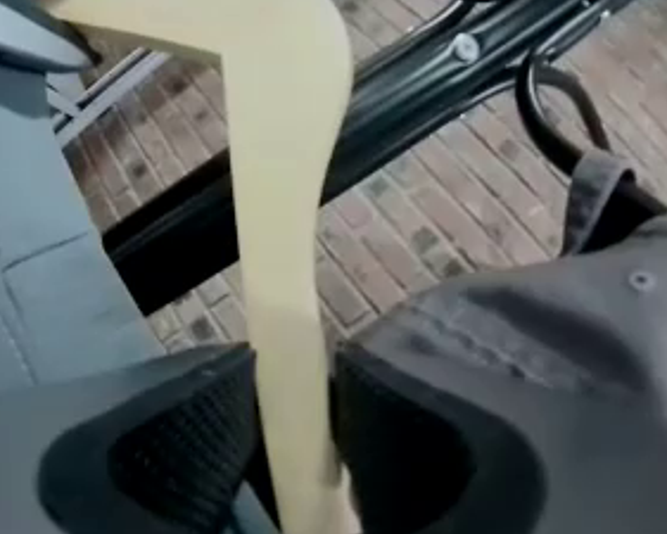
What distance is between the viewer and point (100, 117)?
2.141ft

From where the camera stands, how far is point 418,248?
62.0 centimetres

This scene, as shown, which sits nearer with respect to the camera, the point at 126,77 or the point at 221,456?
the point at 221,456

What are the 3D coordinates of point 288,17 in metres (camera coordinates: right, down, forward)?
(-0.014, -0.083, 0.100)

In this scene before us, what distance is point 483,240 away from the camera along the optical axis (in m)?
0.616

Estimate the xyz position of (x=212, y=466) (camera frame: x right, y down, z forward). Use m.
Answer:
(-0.030, 0.053, 0.090)

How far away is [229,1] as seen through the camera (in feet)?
0.329

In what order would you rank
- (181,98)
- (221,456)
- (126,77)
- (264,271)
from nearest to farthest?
(221,456)
(264,271)
(126,77)
(181,98)

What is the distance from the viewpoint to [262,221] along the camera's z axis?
0.339ft

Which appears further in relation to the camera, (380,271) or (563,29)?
(380,271)

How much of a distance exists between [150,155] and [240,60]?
2.171 feet

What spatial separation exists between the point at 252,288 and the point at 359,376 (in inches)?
1.65

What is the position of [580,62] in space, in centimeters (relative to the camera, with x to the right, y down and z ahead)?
(54.3, -39.4, 60.5)

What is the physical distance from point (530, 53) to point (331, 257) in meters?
0.501

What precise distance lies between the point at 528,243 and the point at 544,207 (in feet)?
0.243

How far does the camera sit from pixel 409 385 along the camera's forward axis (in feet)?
0.279

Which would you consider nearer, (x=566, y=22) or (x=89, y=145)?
(x=566, y=22)

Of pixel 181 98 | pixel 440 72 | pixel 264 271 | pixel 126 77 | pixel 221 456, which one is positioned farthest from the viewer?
pixel 181 98

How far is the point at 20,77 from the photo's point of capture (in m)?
0.107

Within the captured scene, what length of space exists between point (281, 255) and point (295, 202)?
0.020 meters

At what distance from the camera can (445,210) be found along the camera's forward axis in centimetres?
62.0

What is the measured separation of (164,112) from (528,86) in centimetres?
71.5

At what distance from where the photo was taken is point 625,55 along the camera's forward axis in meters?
0.599
